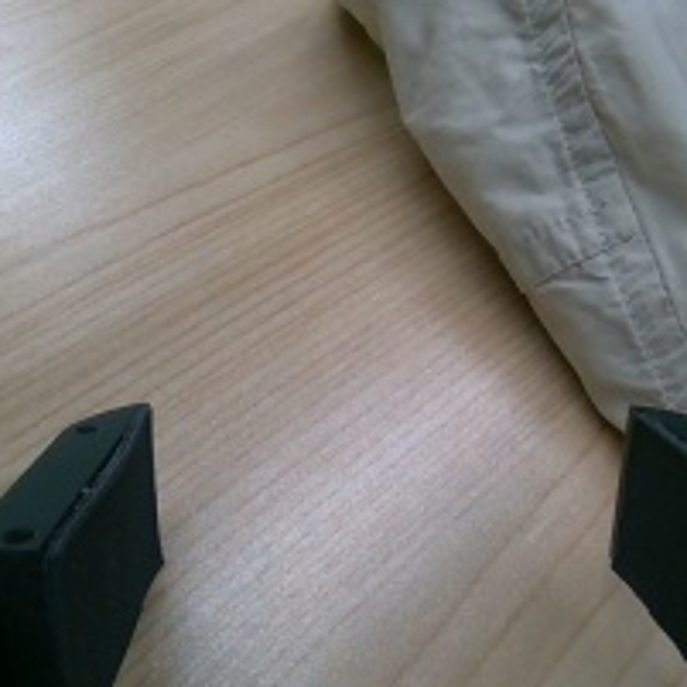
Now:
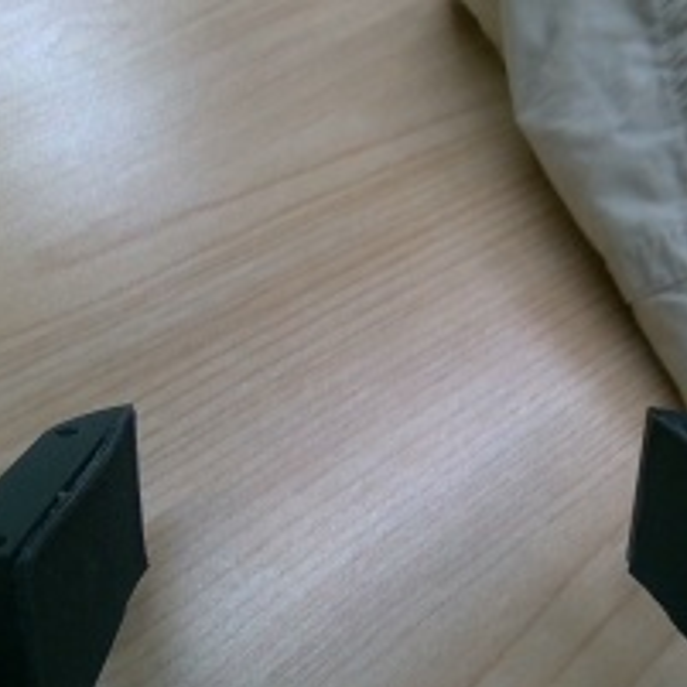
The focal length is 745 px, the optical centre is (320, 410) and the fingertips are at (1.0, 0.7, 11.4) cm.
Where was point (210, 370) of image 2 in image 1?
[107, 391]
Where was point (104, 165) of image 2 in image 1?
out of view
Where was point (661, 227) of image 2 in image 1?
[545, 216]
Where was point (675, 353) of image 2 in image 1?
[569, 339]
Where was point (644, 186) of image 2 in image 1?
[526, 177]
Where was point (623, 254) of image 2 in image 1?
[512, 246]
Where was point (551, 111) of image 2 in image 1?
[434, 109]
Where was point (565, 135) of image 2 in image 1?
[448, 132]
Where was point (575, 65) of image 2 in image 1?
[453, 63]
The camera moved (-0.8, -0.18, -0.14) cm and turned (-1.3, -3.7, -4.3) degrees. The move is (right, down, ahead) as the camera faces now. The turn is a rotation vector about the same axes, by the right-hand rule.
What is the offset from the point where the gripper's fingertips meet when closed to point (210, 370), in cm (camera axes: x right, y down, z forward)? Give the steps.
In image 1: (107, 391)
Lens distortion: small
With the camera's turn undone = (107, 391) rotated by (1.3, 3.7, 4.3) degrees = (161, 361)
Disparity in x = 161 - 210 = -49 px
Pixels from centre = 161 - 320 = -159 px
Depth = (focal length × move right - pixels from centre × move ahead) / disparity = (745 × (-0.8) - (-159) × (-0.14)) / (-49) = (-596 - 22.26) / (-49) = -618.26 / (-49) = 12.6 cm
Right of the camera = (x - centre x) × depth / focal length = (210 - 320) × 12.6 / 745 = -1.9 cm
Down from the camera = (y - centre y) × depth / focal length = (370 - 410) × 12.6 / 745 = -0.7 cm
From the fingertips = (right, down, depth) - fingertips = (-1.9, -0.7, 12.6) - (1.0, 0.7, 11.4) = (-2.9, -1.4, 1.2) cm
Between the fingers? no
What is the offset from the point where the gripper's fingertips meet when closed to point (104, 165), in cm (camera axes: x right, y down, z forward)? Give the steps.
In image 1: out of view, so can't triangulate
Estimated depth ≈ 15.1 cm
Right of the camera = (x - centre x) × depth / focal length = (104 - 320) × 15.1 / 745 = -4.4 cm
Down from the camera = (y - centre y) × depth / focal length = (165 - 410) × 15.1 / 745 = -5.0 cm
From the fingertips = (right, down, depth) - fingertips = (-4.4, -5.0, 15.1) - (1.0, 0.7, 11.4) = (-5.4, -5.7, 3.7) cm
Between the fingers? no
